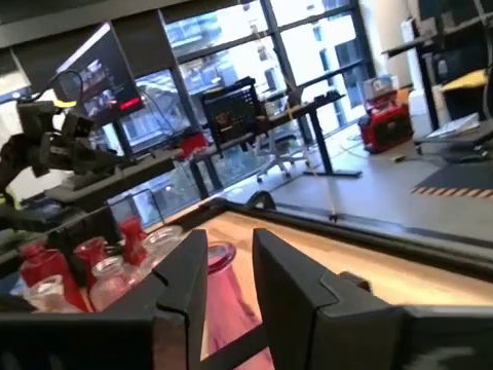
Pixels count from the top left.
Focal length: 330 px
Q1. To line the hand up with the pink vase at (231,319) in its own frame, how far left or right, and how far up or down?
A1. Right by 0.7 centimetres, down by 7.4 centimetres.

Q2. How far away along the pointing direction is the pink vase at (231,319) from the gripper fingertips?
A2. 4.6 centimetres.

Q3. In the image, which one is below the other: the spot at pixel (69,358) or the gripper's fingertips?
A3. The spot at pixel (69,358).

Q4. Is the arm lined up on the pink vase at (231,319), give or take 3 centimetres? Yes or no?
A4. No.

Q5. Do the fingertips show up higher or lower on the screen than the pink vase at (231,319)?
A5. Higher.

